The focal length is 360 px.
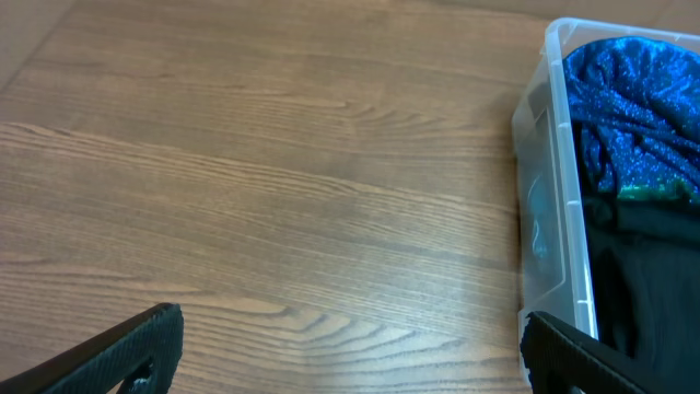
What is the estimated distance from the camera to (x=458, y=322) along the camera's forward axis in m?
0.370

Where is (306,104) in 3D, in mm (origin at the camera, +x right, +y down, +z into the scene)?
(-61, -130, 493)

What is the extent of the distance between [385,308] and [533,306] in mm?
145

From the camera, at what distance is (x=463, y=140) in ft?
1.558

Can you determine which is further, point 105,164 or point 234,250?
point 105,164

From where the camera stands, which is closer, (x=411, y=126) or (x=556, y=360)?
(x=556, y=360)

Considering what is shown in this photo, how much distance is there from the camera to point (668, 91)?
1.037ft

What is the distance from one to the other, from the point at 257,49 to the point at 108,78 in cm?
21.5

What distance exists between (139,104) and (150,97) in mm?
17

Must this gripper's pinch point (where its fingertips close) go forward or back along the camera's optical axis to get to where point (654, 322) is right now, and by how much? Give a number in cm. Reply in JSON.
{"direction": "forward", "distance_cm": 15.3}

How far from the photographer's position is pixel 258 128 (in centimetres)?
47.2

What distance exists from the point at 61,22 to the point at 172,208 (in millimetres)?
402

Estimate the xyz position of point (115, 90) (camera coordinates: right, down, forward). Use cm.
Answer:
(-33.2, -15.2, 49.6)

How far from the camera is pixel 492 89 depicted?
51.9 cm

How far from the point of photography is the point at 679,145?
30.6 cm

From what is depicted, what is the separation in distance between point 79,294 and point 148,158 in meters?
0.173

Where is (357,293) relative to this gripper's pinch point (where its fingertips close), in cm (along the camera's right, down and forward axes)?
(0.7, 6.9, 28.4)

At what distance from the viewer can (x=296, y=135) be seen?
1.540ft

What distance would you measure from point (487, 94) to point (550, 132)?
184mm

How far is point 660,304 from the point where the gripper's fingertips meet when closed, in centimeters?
28.0

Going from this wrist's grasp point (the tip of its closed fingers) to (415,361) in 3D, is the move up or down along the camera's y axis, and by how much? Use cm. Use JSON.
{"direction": "down", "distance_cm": 12.9}

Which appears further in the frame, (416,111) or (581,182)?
(416,111)

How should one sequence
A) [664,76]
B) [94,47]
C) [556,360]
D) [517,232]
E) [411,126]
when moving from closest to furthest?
1. [556,360]
2. [664,76]
3. [517,232]
4. [411,126]
5. [94,47]

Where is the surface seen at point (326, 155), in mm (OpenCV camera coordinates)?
(-32, -54, 456)

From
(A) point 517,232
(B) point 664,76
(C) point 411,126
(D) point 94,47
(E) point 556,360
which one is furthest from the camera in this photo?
(D) point 94,47

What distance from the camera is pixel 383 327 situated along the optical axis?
365mm

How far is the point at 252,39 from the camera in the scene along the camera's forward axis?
54.9 cm
